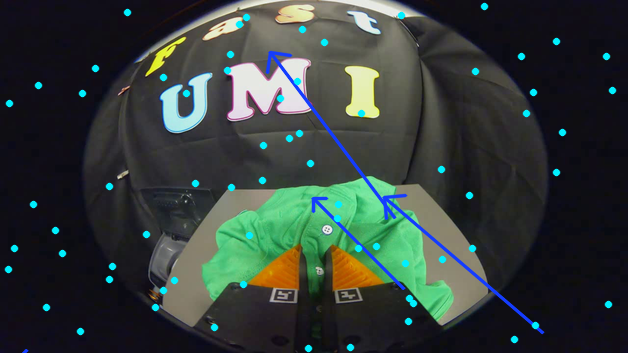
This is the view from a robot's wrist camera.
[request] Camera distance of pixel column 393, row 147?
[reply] 70.6 centimetres
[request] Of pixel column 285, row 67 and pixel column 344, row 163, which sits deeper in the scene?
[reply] pixel column 344, row 163
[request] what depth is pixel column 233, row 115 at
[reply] 55.0 centimetres
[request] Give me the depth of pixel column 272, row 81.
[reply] 51.2 centimetres
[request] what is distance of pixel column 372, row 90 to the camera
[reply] 57.9 centimetres
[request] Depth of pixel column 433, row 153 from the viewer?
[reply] 62.3 centimetres
